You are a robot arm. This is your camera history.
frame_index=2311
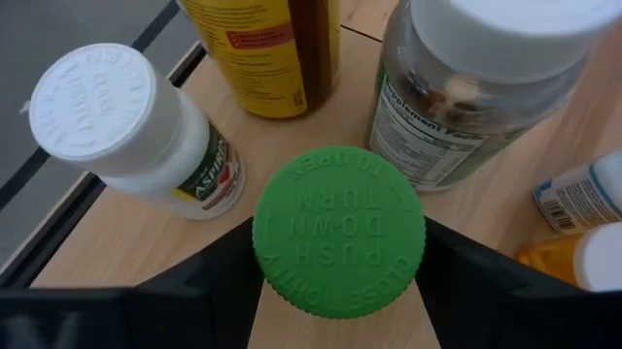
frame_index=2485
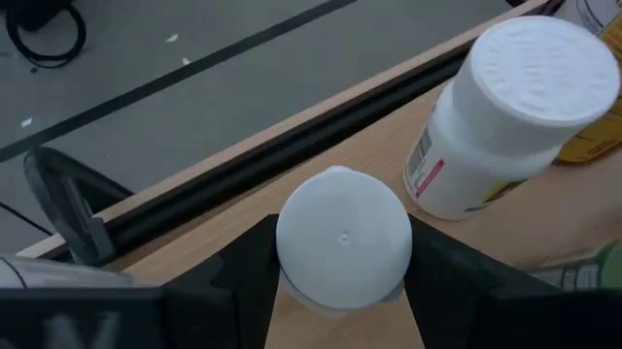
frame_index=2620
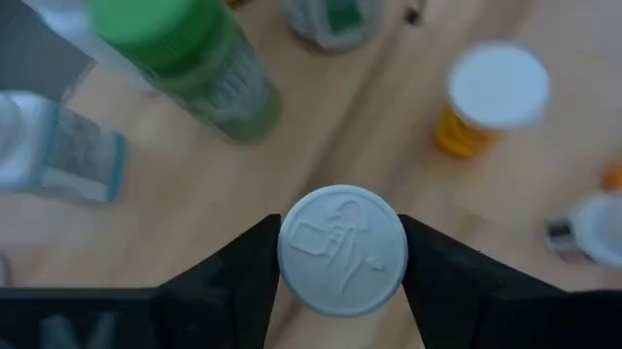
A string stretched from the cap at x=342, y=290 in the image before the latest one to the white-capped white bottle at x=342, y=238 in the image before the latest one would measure fourteen millimetres.
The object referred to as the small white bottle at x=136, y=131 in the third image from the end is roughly ninety-nine millimetres long.
